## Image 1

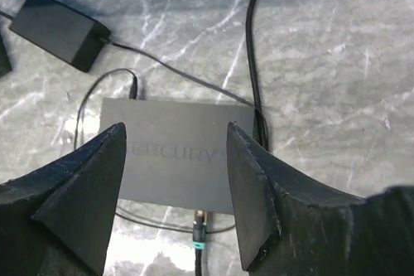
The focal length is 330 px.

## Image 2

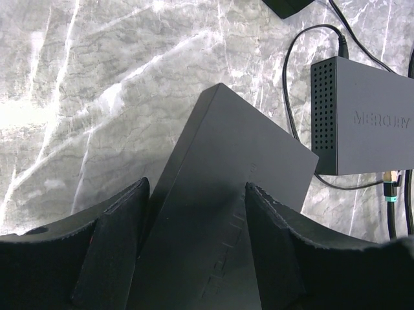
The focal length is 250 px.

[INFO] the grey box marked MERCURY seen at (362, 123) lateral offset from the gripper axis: right: 0.15 metres
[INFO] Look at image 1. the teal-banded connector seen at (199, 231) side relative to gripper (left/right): right
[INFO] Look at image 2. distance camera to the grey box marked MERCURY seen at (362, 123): 0.23 metres
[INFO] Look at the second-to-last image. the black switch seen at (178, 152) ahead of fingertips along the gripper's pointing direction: 0.07 metres
